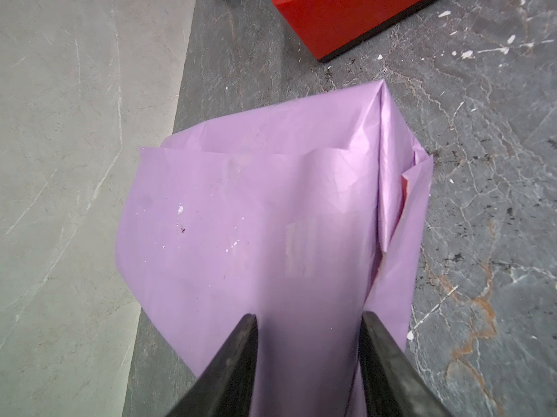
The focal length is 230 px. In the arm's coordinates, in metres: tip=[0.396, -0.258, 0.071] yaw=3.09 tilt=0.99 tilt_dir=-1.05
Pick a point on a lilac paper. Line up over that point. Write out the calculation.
Lilac paper: pixel (273, 216)
Going straight down, the gripper lands at: (307, 332)
Gap right in the picture ≈ -0.006 m
Gap up in the picture ≈ 0.044 m
Picture right, in the arm's axes = (cos(yaw), sin(yaw)) = (cos(3.09), sin(3.09)) = (-0.999, 0.052)
Picture up, in the arm's axes = (-sin(yaw), cos(yaw)) = (-0.052, -0.999)
Move = gap right × picture right + gap up × picture up = -0.006 × (-0.999, 0.052) + 0.044 × (-0.052, -0.999) = (0.004, -0.044) m
Target = tip + move = (0.396, -0.258) + (0.004, -0.044) = (0.400, -0.302) m
Length of the move = √(0.004² + (-0.044)²) = 0.044 m
Lined up already (within 0.02 m)? 0.044 ≥ 0.02, so no
